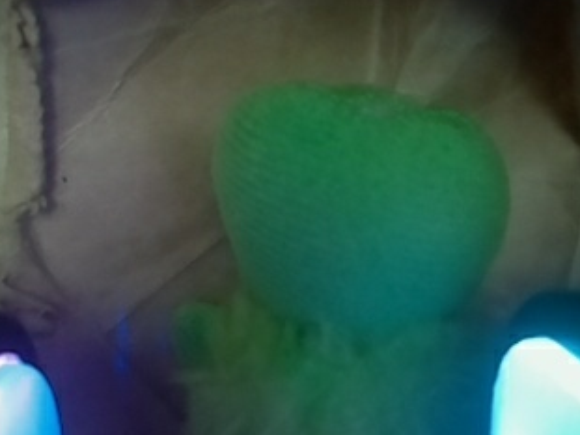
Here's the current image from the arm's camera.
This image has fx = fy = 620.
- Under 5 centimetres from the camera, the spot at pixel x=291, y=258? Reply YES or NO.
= NO
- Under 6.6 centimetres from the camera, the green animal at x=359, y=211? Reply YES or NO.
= NO
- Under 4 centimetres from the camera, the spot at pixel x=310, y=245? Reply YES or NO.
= NO
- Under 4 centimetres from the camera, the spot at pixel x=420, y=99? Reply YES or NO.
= NO
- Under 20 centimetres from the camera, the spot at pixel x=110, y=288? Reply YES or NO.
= YES
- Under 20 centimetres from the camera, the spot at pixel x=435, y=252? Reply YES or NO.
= YES
